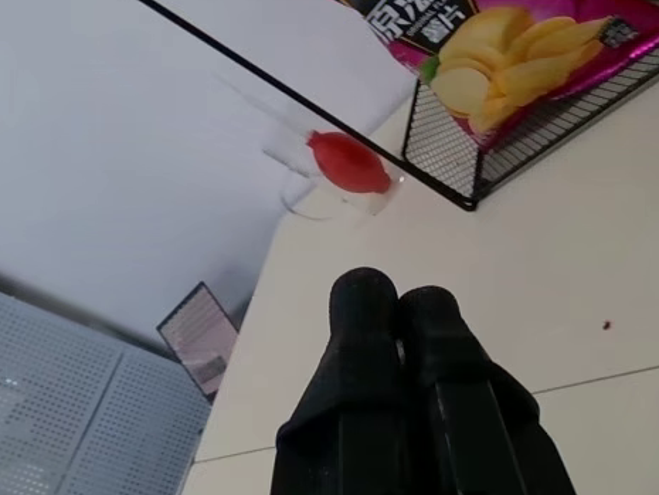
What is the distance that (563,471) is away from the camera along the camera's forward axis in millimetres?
62

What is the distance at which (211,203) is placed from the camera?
901 mm

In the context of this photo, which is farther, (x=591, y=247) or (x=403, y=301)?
(x=591, y=247)

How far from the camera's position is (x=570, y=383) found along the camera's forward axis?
244 mm

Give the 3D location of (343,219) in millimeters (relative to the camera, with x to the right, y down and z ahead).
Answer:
(16, -31, 628)

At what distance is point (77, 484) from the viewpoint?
136.2cm

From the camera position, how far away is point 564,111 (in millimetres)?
345

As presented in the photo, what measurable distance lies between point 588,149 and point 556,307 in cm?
9.9

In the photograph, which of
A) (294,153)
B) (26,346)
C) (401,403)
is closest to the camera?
(401,403)

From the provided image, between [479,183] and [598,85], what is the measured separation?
97mm

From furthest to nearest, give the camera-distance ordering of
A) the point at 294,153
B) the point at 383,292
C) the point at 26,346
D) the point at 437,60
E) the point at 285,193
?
1. the point at 26,346
2. the point at 285,193
3. the point at 294,153
4. the point at 437,60
5. the point at 383,292

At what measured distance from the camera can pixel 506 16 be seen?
296 mm

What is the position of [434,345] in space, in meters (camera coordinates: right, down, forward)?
(0.015, 0.014, 0.077)

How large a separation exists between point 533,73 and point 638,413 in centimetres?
19.8

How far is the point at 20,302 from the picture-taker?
4.689ft

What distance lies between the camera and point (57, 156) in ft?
2.94

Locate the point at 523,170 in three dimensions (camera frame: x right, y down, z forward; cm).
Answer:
(12.5, -4.9, 36.0)

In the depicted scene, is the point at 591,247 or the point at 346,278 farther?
the point at 591,247

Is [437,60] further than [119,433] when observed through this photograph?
No

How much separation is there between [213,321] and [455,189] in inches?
29.14

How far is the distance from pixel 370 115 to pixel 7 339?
1183 millimetres

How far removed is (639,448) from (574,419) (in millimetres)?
33

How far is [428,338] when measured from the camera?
7.9 cm
